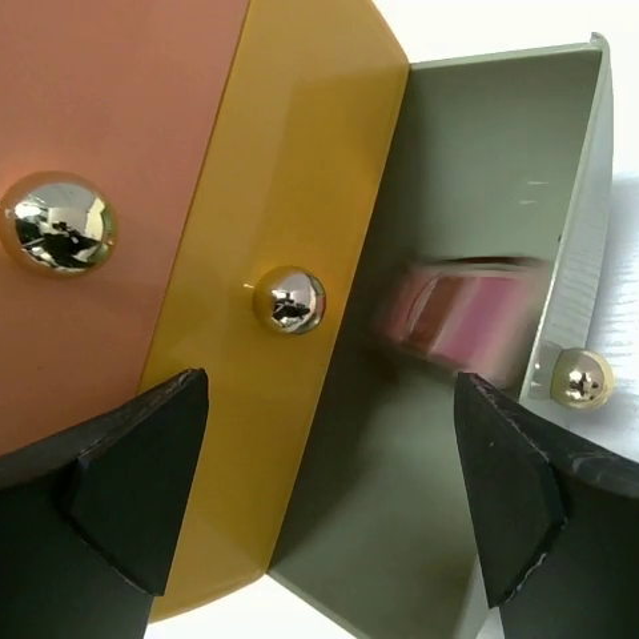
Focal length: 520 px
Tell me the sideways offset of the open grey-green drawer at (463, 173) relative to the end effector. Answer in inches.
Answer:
I'd say 2 in right.
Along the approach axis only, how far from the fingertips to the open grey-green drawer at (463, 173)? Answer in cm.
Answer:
About 9 cm, forward only.
